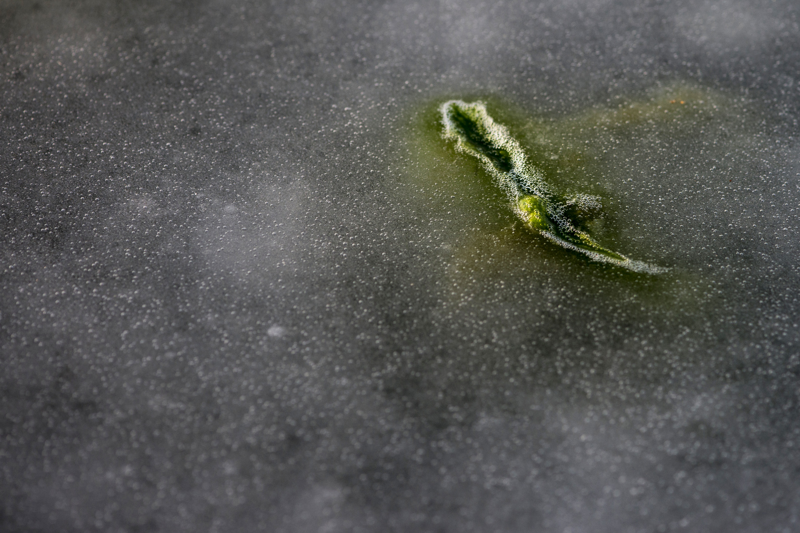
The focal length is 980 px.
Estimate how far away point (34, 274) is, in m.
0.23
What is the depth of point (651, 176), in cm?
25.3
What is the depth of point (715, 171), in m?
0.25
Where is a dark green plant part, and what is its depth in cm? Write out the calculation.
Location: (530, 184)
Endpoints: (442, 104), (658, 272)
Span in the image = sqrt((658 - 442)^2 + (272 - 104)^2) = 274 px
Real span: about 7.0 cm
Depth = focal length * real span / span in the image = 980 * 7.0 / 274 = 25.0 cm
